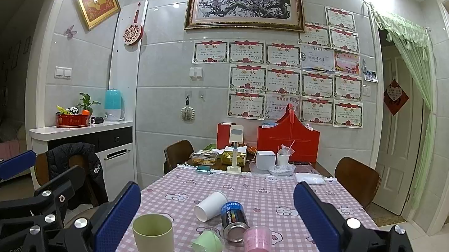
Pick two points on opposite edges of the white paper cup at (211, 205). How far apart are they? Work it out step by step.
Actual size ≈ 6.1 cm
Edges: (205, 198), (218, 215)
Size in the image = √((218 − 205)² + (215 − 198)²) = 21 px
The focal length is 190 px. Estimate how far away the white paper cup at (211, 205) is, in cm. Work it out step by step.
Depth = focal length × actual size ÷ size in the image = 190 × 6.1 ÷ 21 = 55.2 cm
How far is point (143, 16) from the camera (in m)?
1.502
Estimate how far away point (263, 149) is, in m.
1.224
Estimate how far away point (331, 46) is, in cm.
121.4
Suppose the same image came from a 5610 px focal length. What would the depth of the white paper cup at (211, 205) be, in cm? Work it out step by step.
Depth = focal length × actual size ÷ size in the image = 5610 × 6.1 ÷ 21 = 1629.6 cm
